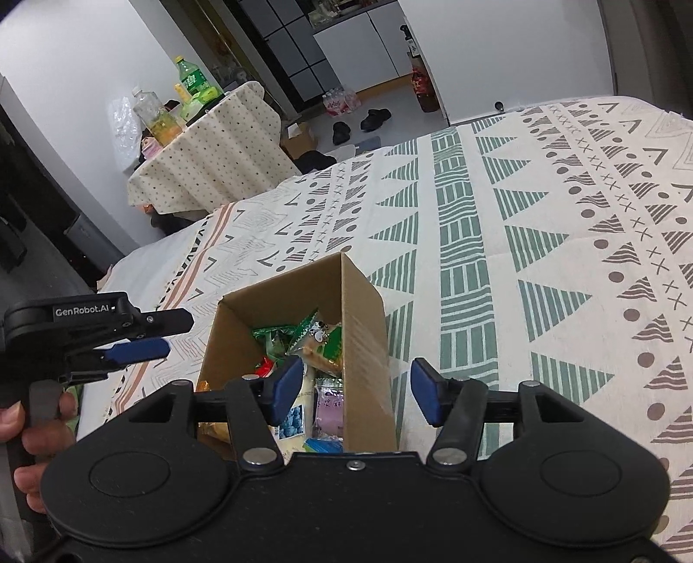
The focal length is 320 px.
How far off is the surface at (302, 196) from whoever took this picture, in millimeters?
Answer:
~655 mm
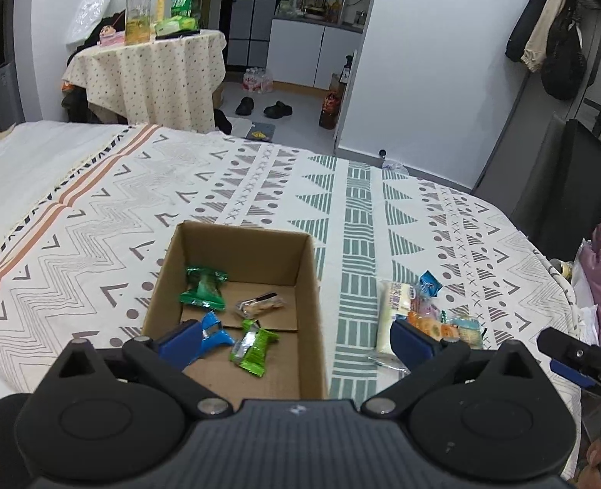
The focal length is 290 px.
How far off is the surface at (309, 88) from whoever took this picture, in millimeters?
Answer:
~2455 mm
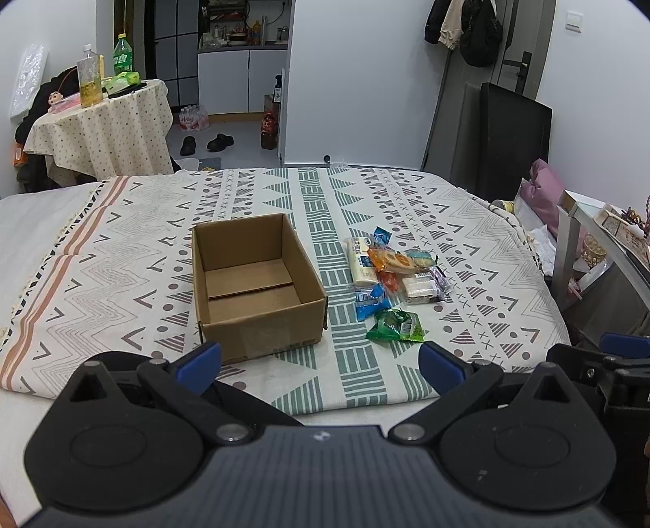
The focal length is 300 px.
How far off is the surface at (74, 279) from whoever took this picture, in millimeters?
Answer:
~464 mm
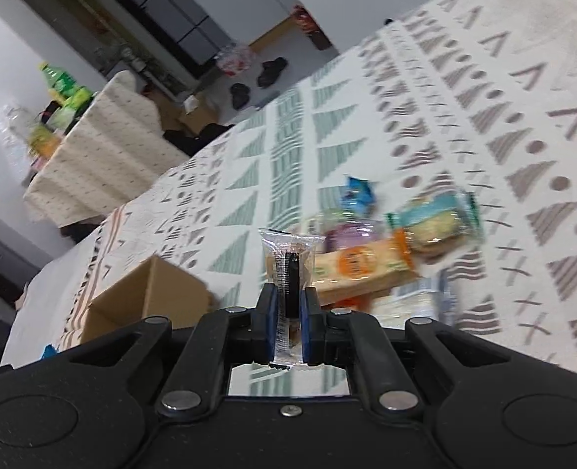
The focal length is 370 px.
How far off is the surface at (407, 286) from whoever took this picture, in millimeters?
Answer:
~253 mm
